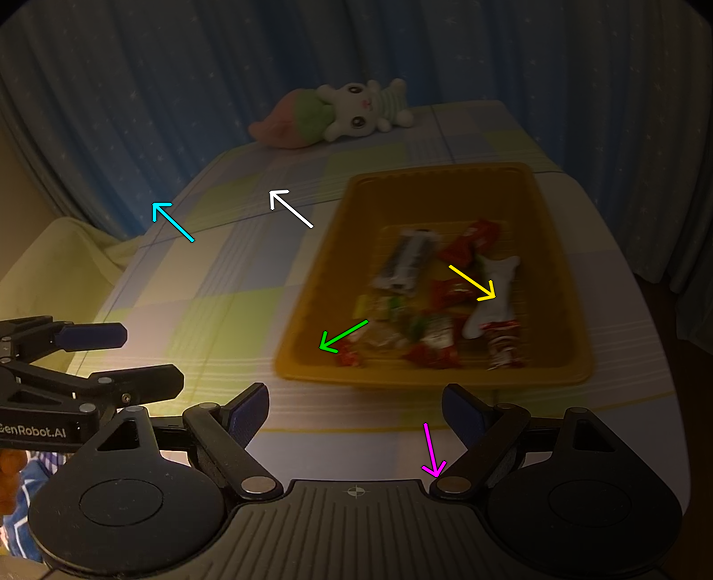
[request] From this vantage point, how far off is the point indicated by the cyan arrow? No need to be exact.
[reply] roughly 115 centimetres
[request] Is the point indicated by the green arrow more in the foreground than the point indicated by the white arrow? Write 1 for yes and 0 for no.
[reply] 1
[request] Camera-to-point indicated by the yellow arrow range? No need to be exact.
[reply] roughly 26 centimetres
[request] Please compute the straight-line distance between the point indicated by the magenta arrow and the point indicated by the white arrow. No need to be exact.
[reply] roughly 52 centimetres
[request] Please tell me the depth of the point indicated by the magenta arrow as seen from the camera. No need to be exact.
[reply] roughly 21 centimetres
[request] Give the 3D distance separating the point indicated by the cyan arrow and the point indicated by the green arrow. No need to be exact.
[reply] roughly 127 centimetres
